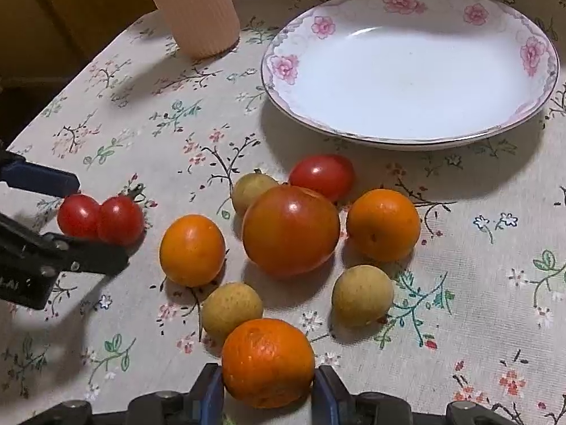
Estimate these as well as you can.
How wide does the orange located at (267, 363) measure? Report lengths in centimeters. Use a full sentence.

The estimated width of the orange located at (267, 363) is 3cm.

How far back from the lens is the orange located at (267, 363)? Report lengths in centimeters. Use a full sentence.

In camera coordinates, the orange located at (267, 363) has a depth of 13cm.

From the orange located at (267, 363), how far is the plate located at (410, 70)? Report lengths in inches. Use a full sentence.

The straight-line distance between the orange located at (267, 363) and the plate located at (410, 70) is 8in.

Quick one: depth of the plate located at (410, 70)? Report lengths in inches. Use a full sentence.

In camera coordinates, the plate located at (410, 70) has a depth of 9in.

